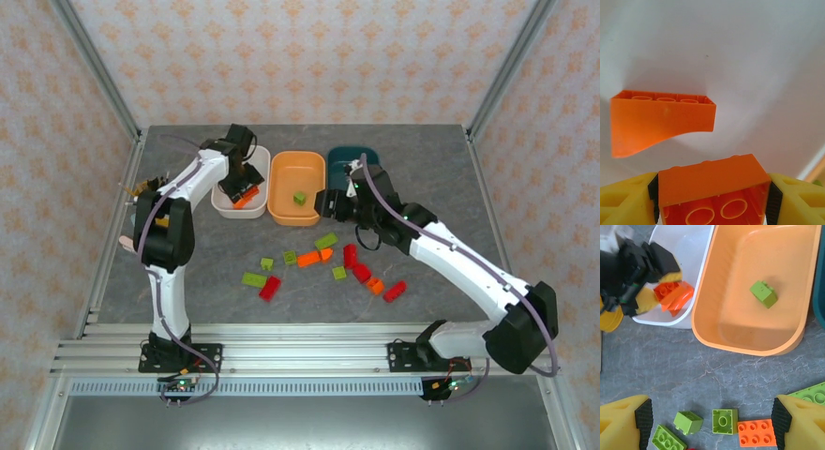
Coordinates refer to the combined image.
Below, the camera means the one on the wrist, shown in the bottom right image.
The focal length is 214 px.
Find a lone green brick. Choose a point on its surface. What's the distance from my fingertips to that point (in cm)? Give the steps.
Where the fingertips would meet: at (712, 404), depth: about 9.3 cm
Lone green brick: at (763, 293), depth: about 30.6 cm
Ahead = object depth - fingertip depth = 30.6 - 9.3 = 21.3 cm
Right of the fingertips: about 7.5 cm
Down from the fingertips: about -7.9 cm
Total distance = sqrt(ahead^2 + right^2 + down^2) = sqrt(21.3^2 + 7.5^2 + (-7.9)^2) = 23.9 cm
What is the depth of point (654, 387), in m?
0.409
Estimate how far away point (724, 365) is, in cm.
34.5
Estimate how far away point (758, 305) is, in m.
0.342
